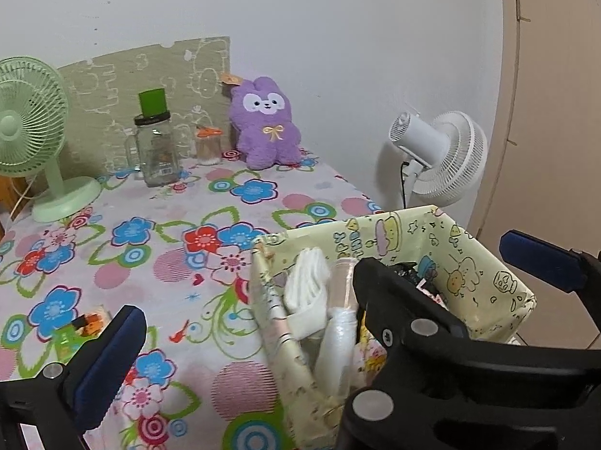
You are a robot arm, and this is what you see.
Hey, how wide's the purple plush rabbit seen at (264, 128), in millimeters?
119 millimeters
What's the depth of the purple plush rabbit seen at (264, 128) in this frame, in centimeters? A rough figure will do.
58 centimeters
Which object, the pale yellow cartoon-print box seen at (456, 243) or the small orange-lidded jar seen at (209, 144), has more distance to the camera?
the small orange-lidded jar
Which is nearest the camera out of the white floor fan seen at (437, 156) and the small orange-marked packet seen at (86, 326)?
the small orange-marked packet
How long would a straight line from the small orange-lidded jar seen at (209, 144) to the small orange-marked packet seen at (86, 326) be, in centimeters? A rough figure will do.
46 centimeters
